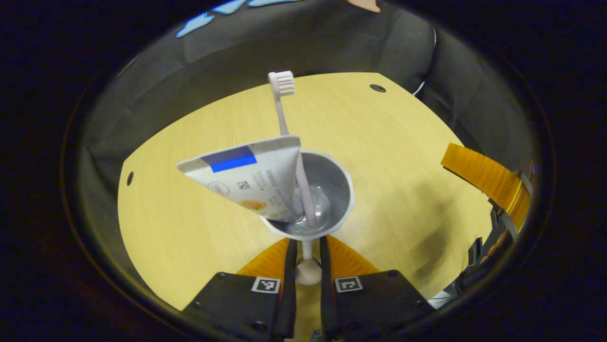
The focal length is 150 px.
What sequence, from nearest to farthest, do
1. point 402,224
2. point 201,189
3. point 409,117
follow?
point 402,224
point 201,189
point 409,117

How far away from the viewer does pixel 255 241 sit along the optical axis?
0.733 feet

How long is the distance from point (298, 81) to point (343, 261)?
521mm

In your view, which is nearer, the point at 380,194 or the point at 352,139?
the point at 380,194

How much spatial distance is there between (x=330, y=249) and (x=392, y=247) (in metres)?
0.197

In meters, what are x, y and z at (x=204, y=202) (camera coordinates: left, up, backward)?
(0.201, -0.069, -0.252)

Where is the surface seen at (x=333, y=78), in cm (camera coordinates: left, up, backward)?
(-10.3, 36.6, -41.3)

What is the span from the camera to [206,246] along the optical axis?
21.1cm

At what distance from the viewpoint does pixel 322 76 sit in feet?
1.370

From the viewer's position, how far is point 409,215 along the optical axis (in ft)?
0.760

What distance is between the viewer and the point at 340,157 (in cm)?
29.0

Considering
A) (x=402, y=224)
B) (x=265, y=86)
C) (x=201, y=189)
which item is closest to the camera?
(x=402, y=224)

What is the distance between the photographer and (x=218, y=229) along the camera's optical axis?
0.229 metres

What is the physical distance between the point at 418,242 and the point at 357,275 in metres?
0.264

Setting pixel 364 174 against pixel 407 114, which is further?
pixel 407 114

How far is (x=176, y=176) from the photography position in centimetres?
27.7

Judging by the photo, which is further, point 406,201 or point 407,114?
point 407,114

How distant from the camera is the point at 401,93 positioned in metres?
0.393

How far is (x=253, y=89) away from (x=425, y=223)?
2.002ft

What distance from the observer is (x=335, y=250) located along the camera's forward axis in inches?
3.98

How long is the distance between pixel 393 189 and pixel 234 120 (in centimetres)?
41.1

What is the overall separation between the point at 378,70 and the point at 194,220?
75.7cm

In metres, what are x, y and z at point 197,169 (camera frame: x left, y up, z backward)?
(0.038, 0.001, -0.044)
